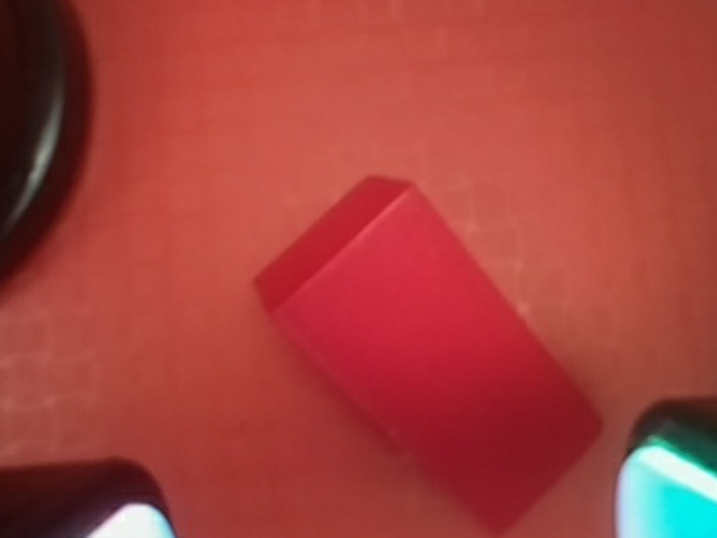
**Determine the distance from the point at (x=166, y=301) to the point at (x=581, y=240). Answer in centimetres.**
7.9 centimetres.

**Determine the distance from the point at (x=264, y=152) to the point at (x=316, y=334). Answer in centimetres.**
4.2 centimetres.

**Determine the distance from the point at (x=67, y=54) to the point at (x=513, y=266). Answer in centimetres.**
9.0 centimetres.

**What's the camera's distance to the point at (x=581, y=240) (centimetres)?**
11.4 centimetres.

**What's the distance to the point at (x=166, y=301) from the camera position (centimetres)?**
11.5 centimetres.

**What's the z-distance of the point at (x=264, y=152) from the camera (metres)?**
0.117 metres.

